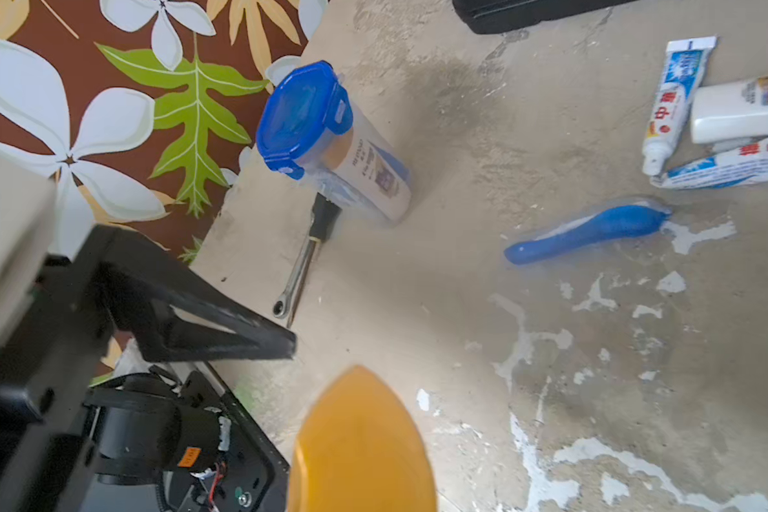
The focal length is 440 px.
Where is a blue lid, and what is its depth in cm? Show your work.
Location: (307, 104)
Opposite edges: (262, 155), (339, 82)
Size in pixels = sqrt((339 - 262)^2 + (155 - 82)^2) = 106 px
Physical size: about 8.2 cm
Distance = focal length * physical size / size in pixels = 440 * 8.2 / 106 = 34.0 cm
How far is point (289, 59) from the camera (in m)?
0.726
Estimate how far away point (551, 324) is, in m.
0.321
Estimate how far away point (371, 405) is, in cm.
7.5
